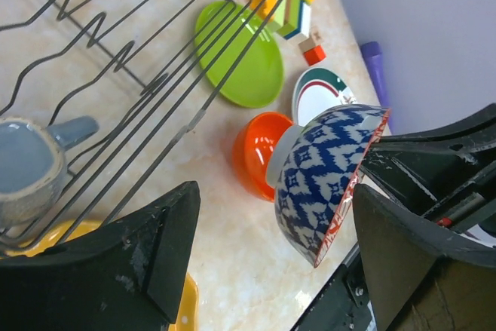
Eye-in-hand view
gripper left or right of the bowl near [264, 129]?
Right
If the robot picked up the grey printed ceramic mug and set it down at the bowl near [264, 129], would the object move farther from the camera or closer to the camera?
Farther
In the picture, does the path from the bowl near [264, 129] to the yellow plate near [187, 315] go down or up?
Down
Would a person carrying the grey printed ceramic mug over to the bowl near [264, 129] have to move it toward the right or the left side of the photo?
Right
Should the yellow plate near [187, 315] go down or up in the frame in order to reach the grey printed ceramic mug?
Up
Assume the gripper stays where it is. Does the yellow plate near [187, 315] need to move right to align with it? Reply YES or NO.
YES
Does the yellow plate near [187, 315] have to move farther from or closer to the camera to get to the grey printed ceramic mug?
Closer
